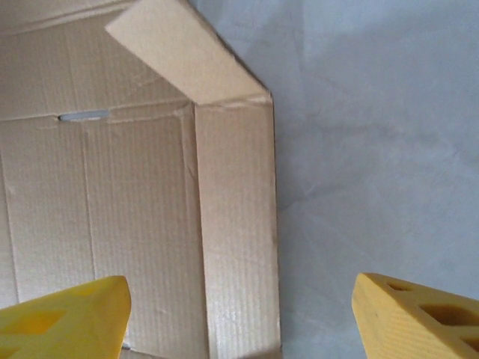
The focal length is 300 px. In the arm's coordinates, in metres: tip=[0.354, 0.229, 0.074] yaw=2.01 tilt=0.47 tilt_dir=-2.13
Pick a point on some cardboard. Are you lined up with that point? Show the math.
Cardboard: at (150, 190)
Going straight down, the gripper lands at: (270, 241)
Error right in the picture ~ -0.069 m
Error up in the picture ~ 0.025 m
Picture right, in the arm's axes = (cos(yaw), sin(yaw)) = (cos(2.01), sin(2.01)) = (-0.425, 0.905)
Picture up, in the arm's axes = (-sin(yaw), cos(yaw)) = (-0.905, -0.425)
Move = error right * picture right + error up * picture up = -0.069 * (-0.425, 0.905) + 0.025 * (-0.905, -0.425) = (0.007, -0.073) m
Goal = tip + move = (0.354, 0.229) + (0.007, -0.073) = (0.361, 0.156) m
Distance to move = sqrt(0.007**2 + (-0.073)**2) = 0.073 m
Lined up (within 0.02 m)? 0.073 >= 0.02, so no
